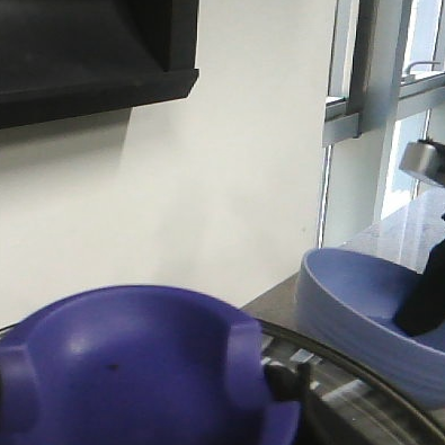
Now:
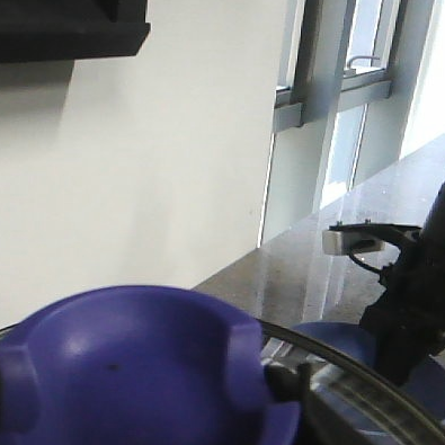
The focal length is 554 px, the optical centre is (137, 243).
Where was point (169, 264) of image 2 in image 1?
[224, 281]
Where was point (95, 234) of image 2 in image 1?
[153, 256]
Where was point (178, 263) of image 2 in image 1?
[233, 279]
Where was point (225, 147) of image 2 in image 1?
[276, 168]
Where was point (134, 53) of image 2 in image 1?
[185, 96]
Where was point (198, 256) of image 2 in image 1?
[253, 272]
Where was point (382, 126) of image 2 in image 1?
out of view
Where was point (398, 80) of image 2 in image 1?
out of view
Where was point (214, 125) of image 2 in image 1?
[264, 149]
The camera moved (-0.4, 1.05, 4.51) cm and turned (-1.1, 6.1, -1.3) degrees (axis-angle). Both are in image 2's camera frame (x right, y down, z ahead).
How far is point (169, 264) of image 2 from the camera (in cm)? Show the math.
Same point in image 1: (224, 281)
Lens distortion: small
Corrected for the turn = (224, 281) rotated by (1.1, -6.1, 1.3) degrees = (164, 271)
Parallax in y = 271 − 264 = 7 px, too small to triangulate
Depth ≈ 65.0 cm
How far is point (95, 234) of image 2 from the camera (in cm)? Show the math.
Same point in image 1: (153, 256)
Lens distortion: small
Corrected for the turn = (153, 256) rotated by (1.1, -6.1, 1.3) degrees = (94, 245)
Parallax in y = 245 − 234 = 11 px
Pixels from centre = 245 − 243 = 2 px
Depth = (focal length × move down − pixels from centre × move ahead) / parallax = (554 × 1.05 − 2 × 4.51) / 11 = (581.7 − 9.02) / 11 = 572.68 / 11 = 52.1 cm
